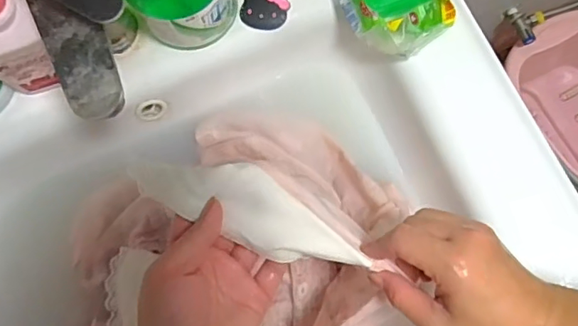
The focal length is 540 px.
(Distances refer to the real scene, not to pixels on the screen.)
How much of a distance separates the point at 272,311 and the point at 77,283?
0.577 ft

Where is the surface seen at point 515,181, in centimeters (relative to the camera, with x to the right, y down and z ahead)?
(19.3, 1.7, 43.9)

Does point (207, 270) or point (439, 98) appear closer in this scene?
point (207, 270)

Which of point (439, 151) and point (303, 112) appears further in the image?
point (303, 112)

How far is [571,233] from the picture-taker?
418 millimetres

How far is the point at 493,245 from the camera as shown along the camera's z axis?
31.1cm

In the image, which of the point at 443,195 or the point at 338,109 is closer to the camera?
the point at 443,195

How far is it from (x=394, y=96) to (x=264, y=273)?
0.697 ft

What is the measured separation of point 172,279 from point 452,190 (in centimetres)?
25.2

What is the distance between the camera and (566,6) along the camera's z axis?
4.006 feet

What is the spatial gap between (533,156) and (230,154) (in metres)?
0.27

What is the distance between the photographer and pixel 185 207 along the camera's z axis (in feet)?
1.18

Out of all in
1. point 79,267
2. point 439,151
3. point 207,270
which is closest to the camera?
point 207,270

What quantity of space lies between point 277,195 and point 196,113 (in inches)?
8.22

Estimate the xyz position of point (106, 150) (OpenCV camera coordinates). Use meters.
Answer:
(-0.165, -0.012, 0.521)

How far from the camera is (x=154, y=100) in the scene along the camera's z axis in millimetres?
515

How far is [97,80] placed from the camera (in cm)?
37.5

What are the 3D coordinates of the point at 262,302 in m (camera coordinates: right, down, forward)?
(-0.016, 0.091, 0.364)

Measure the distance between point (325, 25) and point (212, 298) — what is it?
0.28 meters

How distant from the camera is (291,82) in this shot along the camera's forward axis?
532mm

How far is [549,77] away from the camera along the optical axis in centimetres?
128.4

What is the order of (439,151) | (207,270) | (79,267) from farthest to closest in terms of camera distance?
(79,267) → (439,151) → (207,270)

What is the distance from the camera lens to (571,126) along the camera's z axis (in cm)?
125.9
